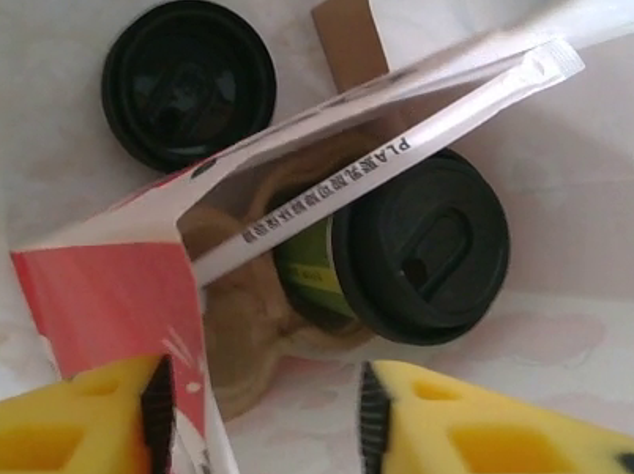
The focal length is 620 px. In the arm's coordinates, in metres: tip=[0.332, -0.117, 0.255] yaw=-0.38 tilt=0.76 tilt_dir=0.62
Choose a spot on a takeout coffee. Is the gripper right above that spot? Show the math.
Takeout coffee: at (423, 243)
Going straight down, the gripper lands at: (41, 299)
Offset right in the image ≈ 0.132 m
Offset up in the image ≈ 0.028 m
Image right, in the arm's axes = (cos(yaw), sin(yaw)) = (cos(-0.38), sin(-0.38)) = (0.929, -0.371)
Image up, in the arm's axes = (-sin(yaw), cos(yaw)) = (0.371, 0.929)
Move = offset right × image right + offset up × image up = 0.132 × (0.929, -0.371) + 0.028 × (0.371, 0.929) = (0.133, -0.023) m
New position = tip + move = (0.332, -0.117) + (0.133, -0.023) = (0.465, -0.140) m
Distance to move = √(0.133² + (-0.023)²) = 0.135 m
Lined up (within 0.02 m)? 0.135 ≥ 0.02, so no
